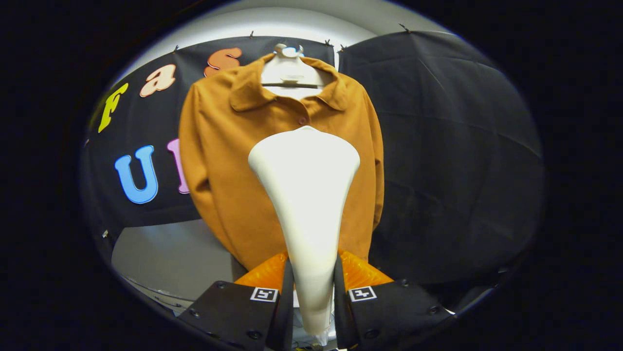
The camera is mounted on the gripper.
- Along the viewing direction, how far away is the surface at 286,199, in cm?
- About 10.9 cm.
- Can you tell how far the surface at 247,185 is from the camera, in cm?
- About 25.2 cm.
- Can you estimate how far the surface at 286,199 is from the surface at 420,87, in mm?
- About 834 mm.
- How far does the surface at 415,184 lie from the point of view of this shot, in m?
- About 0.636 m.
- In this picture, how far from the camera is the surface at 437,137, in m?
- About 0.504 m.
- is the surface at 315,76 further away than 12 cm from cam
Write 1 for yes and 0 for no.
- 1
